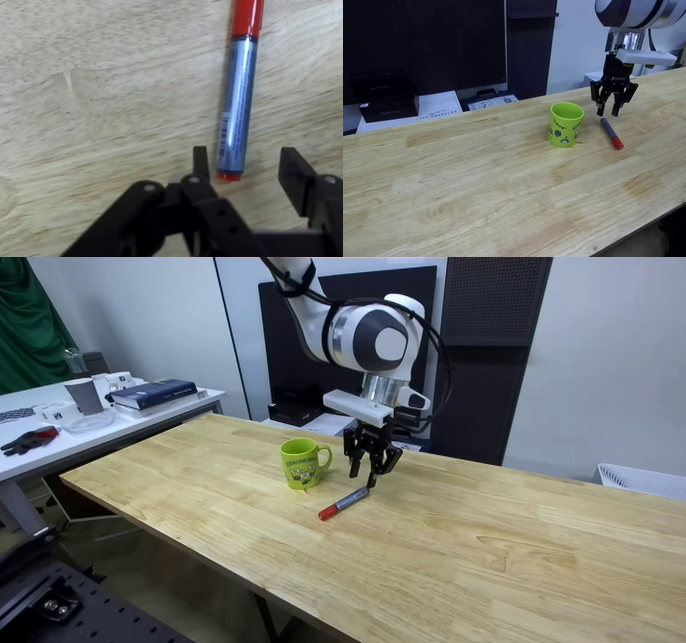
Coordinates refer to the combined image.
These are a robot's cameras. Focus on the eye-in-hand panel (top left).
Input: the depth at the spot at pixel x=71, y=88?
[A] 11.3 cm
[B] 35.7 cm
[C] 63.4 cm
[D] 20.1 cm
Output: [D] 20.1 cm
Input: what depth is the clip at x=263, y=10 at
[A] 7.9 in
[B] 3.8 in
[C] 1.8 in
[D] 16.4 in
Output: [A] 7.9 in
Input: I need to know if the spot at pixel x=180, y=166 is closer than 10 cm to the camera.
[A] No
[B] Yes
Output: [A] No
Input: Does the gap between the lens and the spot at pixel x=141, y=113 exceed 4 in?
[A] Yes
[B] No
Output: [A] Yes
